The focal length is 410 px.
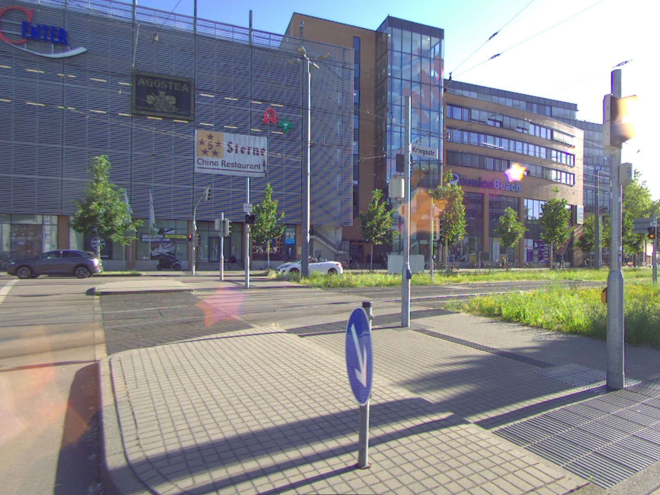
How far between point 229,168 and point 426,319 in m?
35.1

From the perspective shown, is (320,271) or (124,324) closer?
(124,324)

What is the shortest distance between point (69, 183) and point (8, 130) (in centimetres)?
588

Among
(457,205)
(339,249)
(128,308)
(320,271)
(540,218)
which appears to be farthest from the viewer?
(339,249)

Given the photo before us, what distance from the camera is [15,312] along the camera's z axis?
9572mm

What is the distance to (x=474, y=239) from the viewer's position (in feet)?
191

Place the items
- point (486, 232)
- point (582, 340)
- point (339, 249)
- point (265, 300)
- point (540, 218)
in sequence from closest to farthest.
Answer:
1. point (582, 340)
2. point (265, 300)
3. point (540, 218)
4. point (339, 249)
5. point (486, 232)

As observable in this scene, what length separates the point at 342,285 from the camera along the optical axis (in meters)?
17.9

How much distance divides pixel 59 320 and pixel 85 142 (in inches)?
1342

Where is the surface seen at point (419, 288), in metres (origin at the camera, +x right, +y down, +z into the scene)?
(3.72, 1.66, 16.73)

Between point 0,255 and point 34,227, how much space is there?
12.7 feet

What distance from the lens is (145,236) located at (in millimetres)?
38740

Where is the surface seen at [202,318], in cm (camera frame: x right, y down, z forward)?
(-275, 146, 884)

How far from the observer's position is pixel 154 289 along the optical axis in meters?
14.7

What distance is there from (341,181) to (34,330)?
38607 mm

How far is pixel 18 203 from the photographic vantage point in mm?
35428

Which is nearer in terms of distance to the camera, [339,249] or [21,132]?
[21,132]

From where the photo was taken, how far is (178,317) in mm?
8860

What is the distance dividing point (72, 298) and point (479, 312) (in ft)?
38.7

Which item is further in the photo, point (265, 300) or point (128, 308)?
point (265, 300)

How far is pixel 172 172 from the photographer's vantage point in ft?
127

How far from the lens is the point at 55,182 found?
118ft

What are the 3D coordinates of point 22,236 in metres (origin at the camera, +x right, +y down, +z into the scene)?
(-26.36, -0.91, 35.66)
